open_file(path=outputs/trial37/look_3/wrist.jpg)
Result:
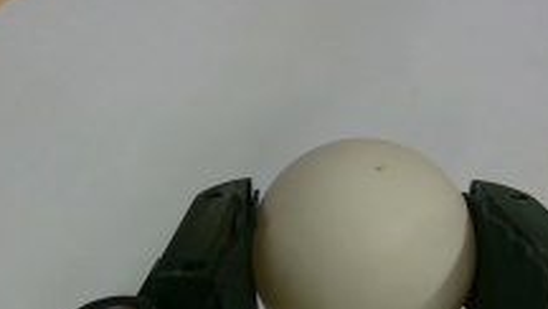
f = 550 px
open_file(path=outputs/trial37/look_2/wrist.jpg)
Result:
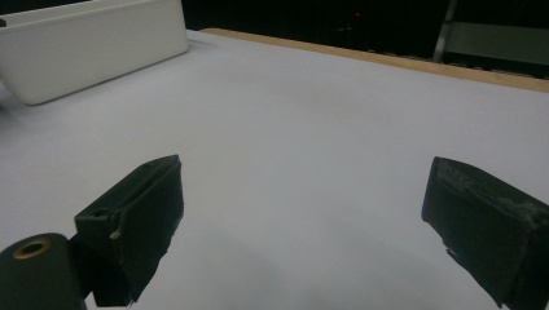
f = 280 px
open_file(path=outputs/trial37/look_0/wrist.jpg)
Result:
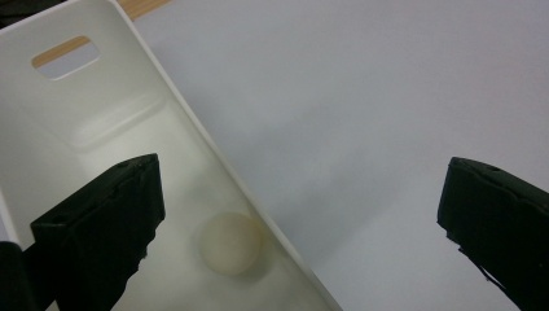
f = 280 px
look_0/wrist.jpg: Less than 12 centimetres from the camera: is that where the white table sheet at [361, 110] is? No
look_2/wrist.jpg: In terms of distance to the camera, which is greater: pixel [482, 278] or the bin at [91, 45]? The bin at [91, 45]
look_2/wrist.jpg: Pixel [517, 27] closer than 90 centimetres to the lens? No
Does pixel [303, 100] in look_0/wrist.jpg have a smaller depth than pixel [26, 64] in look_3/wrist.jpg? Yes
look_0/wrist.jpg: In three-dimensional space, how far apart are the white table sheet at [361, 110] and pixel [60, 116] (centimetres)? 24.9 centimetres
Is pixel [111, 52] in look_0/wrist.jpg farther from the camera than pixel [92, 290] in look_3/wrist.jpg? No
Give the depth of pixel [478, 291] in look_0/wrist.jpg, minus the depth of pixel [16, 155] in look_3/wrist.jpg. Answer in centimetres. -10.2 centimetres
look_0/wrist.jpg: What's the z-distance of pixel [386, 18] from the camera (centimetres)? 29.2 centimetres
